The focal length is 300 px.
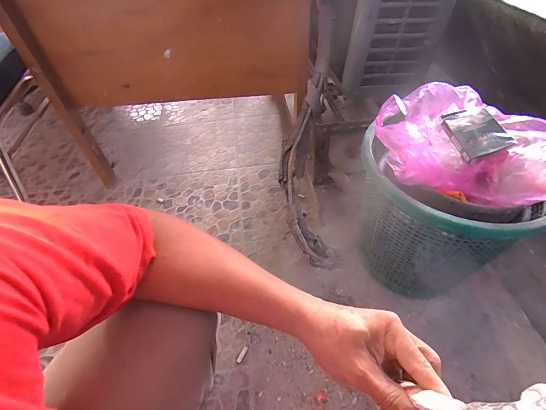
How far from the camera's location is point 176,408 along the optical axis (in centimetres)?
31.2

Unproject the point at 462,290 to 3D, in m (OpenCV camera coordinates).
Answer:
(0.433, 0.195, 0.675)

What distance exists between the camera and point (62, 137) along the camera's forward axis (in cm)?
122.5

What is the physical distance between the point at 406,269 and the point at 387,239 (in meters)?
0.08

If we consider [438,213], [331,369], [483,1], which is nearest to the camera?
[331,369]

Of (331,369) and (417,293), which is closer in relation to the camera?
(331,369)

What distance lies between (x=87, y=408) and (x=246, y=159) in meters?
0.87

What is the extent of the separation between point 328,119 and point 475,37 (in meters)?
0.43

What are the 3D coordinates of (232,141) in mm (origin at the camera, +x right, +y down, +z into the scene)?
(-160, -250, 1160)

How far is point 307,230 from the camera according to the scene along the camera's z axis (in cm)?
67.7

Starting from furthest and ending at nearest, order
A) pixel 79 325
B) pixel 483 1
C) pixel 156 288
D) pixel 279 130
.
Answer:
pixel 279 130 → pixel 483 1 → pixel 156 288 → pixel 79 325

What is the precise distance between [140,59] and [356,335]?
0.84 meters

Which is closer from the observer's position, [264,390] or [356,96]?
[264,390]

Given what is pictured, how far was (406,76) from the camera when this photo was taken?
0.82 m

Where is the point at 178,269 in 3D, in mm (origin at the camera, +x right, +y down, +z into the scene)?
(-97, 67, 305)

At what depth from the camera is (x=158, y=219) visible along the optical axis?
1.087 feet

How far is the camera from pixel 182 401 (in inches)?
12.39

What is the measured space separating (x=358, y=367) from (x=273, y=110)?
1.16 m

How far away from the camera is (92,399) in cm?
30.8

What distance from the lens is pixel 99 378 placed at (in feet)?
1.02

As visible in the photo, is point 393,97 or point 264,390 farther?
point 264,390

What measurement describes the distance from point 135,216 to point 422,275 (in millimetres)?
520

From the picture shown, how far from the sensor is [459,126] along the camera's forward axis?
46.6 cm
